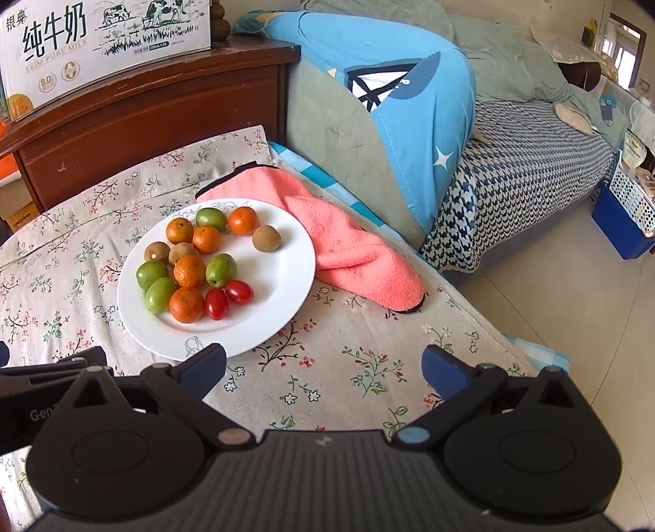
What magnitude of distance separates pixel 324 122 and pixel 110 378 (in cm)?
43.1

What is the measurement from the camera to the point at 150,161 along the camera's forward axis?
37.4 centimetres

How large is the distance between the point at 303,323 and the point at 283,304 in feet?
0.086

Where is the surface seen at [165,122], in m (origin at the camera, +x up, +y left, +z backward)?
(0.226, 0.233, -0.367)

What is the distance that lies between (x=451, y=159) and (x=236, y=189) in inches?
9.99

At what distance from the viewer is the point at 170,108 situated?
357 millimetres

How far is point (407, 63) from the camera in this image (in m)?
0.246

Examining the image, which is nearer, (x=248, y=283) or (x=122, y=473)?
(x=122, y=473)

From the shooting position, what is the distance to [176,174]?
0.390 metres

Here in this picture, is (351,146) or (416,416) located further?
(351,146)

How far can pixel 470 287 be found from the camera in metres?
0.733

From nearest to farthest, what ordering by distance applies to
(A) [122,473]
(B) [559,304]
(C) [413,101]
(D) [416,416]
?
1. (A) [122,473]
2. (D) [416,416]
3. (C) [413,101]
4. (B) [559,304]

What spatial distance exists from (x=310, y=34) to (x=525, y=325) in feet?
2.652

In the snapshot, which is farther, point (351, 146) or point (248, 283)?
point (351, 146)

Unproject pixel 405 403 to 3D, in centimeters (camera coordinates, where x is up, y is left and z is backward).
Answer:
(-10.4, -6.7, -22.8)

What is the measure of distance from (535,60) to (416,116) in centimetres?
137.2

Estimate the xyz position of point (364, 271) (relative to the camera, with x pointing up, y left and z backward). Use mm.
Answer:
(4, -40, -287)

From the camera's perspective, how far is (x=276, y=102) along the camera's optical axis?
454 millimetres

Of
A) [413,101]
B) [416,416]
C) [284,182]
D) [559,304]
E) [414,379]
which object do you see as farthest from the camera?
[559,304]

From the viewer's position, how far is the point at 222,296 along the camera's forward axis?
0.251 metres

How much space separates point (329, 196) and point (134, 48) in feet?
1.257

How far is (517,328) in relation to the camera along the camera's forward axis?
0.665 m

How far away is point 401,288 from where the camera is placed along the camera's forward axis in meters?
0.275
